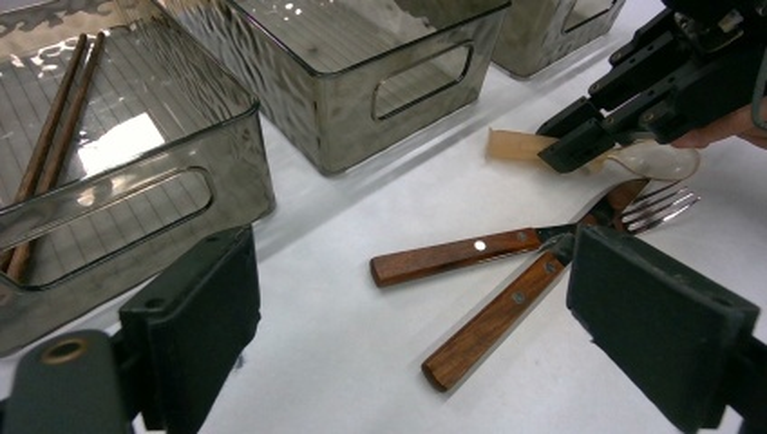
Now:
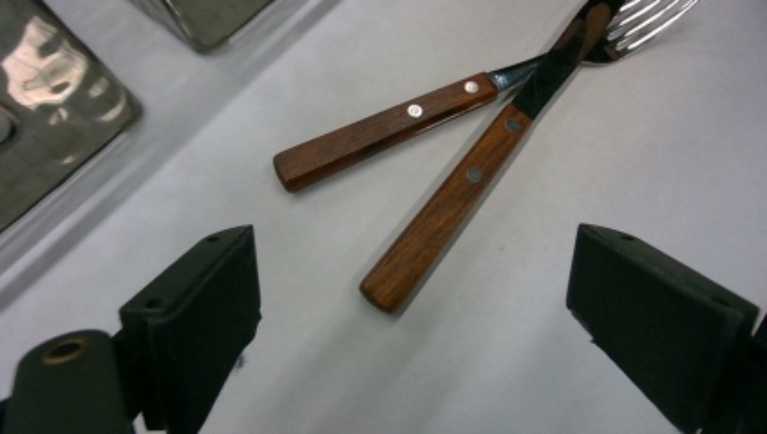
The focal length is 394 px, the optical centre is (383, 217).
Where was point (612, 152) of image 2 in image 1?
hidden
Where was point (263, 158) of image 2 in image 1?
[359, 258]
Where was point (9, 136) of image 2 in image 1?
[206, 206]
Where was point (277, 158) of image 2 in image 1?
[375, 260]
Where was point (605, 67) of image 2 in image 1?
hidden
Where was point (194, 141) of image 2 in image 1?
[309, 236]
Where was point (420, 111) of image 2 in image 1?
[484, 246]
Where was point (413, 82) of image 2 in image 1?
[477, 225]
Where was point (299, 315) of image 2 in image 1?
[371, 384]
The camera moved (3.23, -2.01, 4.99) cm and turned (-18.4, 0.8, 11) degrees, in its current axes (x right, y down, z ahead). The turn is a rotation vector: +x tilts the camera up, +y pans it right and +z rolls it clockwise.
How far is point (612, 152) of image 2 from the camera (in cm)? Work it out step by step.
Same point in image 1: hidden, so can't triangulate
Estimated depth: about 16.6 cm
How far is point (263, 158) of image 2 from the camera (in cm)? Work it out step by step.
Same point in image 1: (359, 258)
Lens distortion: small
With the camera's turn undone = (359, 258) rotated by (18.4, -0.8, -11) degrees = (349, 135)
Disparity in x = 349 - 263 = 86 px
Pixels from centre = 349 - 383 = -34 px
Depth = (focal length * move right - pixels from centre * move ahead) / disparity = (394 * 3.23 - (-34) * 4.99) / 86 = (1272.62 - (-169.66)) / 86 = 1442.28 / 86 = 16.8 cm
